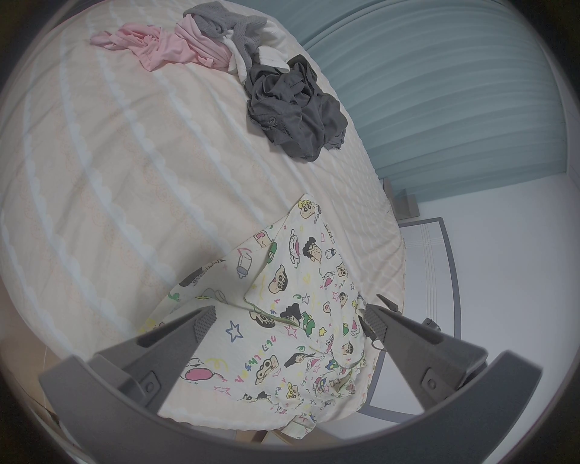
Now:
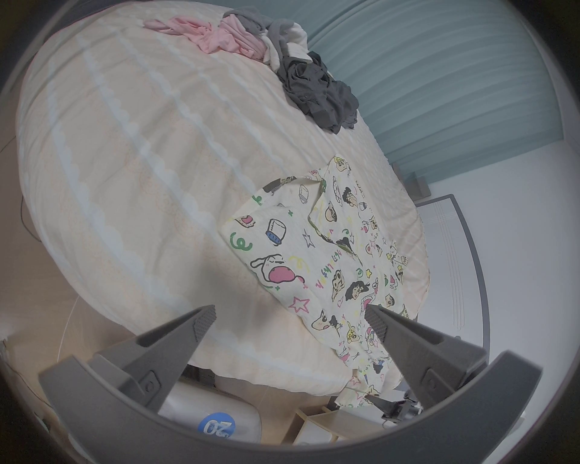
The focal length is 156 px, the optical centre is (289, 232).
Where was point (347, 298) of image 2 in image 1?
[288, 365]
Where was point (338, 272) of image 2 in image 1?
[267, 360]
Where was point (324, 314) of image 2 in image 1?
[248, 395]
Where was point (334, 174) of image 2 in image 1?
[294, 226]
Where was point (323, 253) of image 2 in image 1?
[252, 342]
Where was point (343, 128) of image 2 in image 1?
[325, 150]
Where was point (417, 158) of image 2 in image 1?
[409, 176]
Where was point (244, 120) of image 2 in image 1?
[168, 178]
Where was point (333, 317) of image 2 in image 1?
[261, 393]
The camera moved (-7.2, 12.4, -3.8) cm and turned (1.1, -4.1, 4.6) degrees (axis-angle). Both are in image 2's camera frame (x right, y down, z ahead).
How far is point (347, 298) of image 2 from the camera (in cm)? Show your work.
In image 1: (288, 365)
Lens distortion: too large to triangulate
Depth by eye ≈ 26.5 cm
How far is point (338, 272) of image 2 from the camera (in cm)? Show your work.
In image 1: (267, 360)
Lens distortion: too large to triangulate
Depth by eye ≈ 21.4 cm
